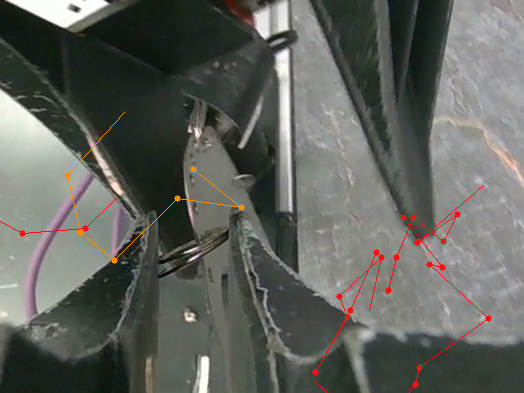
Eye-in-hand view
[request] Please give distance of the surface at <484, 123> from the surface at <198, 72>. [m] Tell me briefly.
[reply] Approximately 0.300 meters.
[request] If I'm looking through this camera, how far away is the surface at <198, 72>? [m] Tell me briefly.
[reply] Around 0.208 meters.
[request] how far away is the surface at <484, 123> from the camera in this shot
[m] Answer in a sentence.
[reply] The camera is 0.439 meters from the surface at <484, 123>.
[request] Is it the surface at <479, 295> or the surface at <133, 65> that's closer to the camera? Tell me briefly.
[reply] The surface at <133, 65>, by the look of it.
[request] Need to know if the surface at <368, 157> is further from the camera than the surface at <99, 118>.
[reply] Yes.
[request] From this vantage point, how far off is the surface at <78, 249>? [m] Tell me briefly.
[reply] 0.475 meters or so.
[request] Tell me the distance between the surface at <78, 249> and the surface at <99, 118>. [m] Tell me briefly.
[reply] Approximately 0.335 meters.
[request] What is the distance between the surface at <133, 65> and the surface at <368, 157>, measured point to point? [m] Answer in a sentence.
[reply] That's roughly 0.289 meters.
